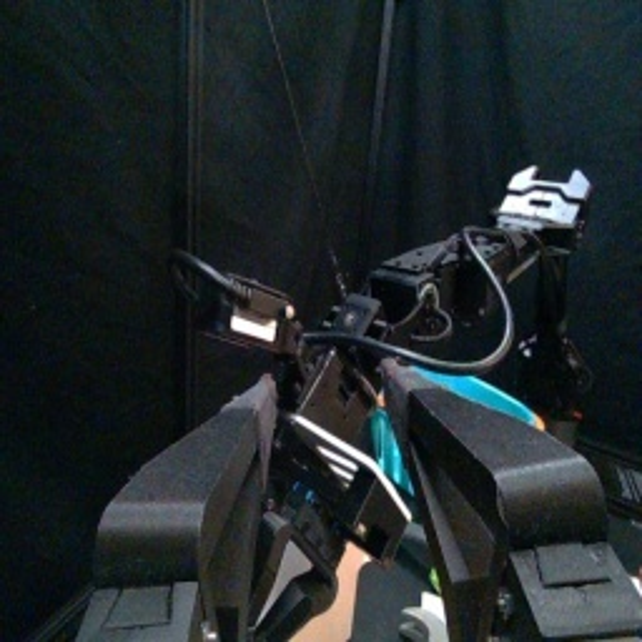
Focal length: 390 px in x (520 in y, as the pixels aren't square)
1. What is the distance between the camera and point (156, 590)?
6.9 centimeters
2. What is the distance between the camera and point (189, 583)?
6.9 centimeters
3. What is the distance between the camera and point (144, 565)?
6.8 centimeters
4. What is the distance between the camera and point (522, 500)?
7.1 centimeters
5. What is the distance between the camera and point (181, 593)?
6.9 centimeters
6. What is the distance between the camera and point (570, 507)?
7.1 centimeters
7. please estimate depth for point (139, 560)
6.8 centimeters
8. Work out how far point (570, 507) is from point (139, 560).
7.8 centimeters
